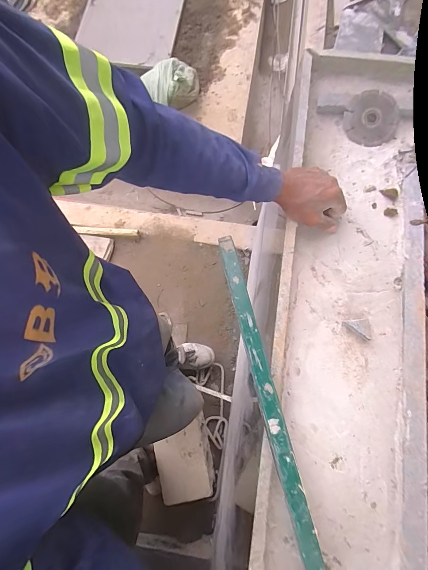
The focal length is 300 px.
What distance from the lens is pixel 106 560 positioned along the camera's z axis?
0.341 meters

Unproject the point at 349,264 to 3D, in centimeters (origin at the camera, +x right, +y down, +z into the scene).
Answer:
(23.1, -3.6, 50.3)

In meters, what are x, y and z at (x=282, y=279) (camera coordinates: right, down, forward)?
(0.109, -0.009, 0.468)

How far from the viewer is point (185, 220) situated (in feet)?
4.972

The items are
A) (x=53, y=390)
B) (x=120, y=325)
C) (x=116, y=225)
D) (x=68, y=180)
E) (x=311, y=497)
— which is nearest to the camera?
(x=53, y=390)

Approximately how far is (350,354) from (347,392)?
2.29 inches

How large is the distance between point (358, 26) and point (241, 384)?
202.5 centimetres

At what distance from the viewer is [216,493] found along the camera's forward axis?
3.955 feet

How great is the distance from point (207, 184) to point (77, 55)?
0.209 meters

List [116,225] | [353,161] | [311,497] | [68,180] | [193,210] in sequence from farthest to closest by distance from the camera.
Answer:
[193,210] → [116,225] → [353,161] → [311,497] → [68,180]

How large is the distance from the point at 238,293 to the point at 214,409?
1.023 meters

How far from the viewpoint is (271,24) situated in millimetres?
2010

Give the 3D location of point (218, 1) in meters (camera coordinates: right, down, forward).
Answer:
(0.029, -1.792, 1.867)

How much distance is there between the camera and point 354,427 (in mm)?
441

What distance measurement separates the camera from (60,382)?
23.8 centimetres

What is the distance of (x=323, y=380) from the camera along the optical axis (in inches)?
18.19

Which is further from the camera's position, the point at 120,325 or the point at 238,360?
the point at 238,360

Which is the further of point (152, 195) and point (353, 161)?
point (152, 195)

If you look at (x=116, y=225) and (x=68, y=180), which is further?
(x=116, y=225)

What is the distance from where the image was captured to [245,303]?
40.6cm

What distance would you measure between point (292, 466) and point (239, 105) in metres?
1.877

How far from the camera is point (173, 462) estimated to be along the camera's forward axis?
1114 mm

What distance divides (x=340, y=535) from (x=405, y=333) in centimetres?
30.4
